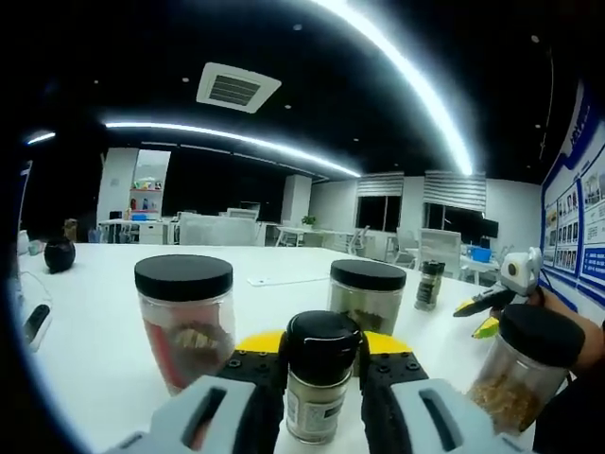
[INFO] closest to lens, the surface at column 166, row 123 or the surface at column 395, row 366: The surface at column 395, row 366
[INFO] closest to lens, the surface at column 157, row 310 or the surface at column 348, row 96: The surface at column 157, row 310
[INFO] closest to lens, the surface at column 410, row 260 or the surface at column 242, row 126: The surface at column 410, row 260
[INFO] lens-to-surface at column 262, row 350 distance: 0.3 ft
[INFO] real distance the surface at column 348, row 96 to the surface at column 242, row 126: 6.4 ft
